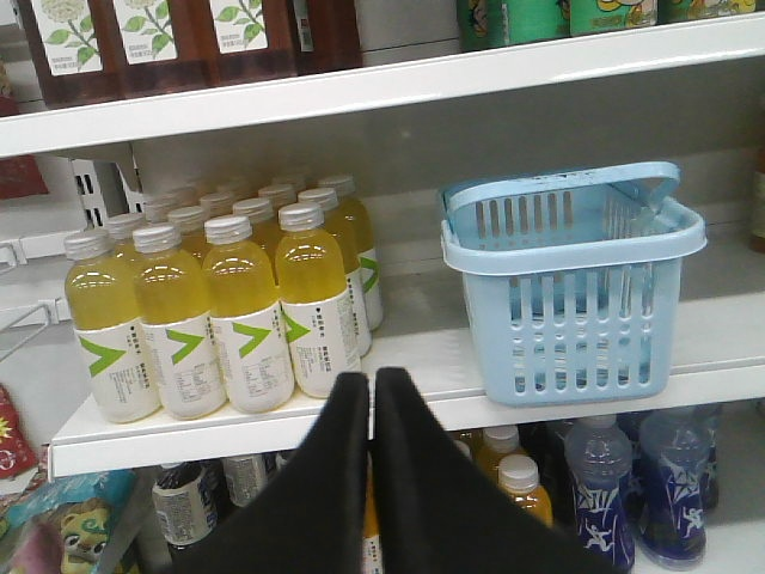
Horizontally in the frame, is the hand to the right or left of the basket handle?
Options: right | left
left
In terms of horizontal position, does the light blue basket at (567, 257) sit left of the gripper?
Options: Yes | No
No
